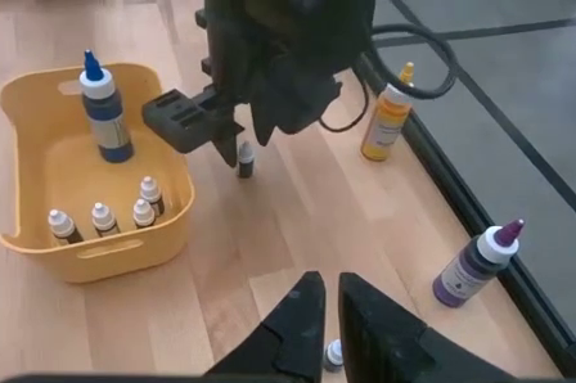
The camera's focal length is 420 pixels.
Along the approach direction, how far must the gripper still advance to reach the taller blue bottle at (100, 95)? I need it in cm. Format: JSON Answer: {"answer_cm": 29.6}
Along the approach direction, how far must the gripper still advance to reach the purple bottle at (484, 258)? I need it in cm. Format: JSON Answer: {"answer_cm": 20.7}
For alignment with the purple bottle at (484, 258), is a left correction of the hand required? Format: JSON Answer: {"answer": false}
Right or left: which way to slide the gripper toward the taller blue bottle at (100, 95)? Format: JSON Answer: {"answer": "left"}
